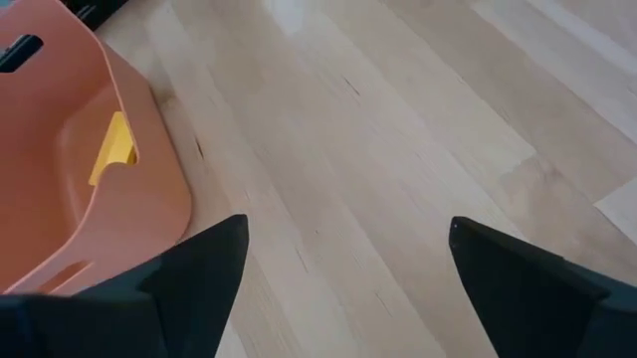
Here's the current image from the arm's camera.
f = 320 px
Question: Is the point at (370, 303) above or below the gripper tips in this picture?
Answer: below

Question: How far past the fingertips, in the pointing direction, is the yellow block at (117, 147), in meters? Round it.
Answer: 0.22

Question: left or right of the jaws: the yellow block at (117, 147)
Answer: left

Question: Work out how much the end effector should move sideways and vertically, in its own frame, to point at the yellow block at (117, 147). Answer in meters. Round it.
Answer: left by 0.22; down by 0.03

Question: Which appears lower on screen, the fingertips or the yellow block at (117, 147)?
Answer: the fingertips

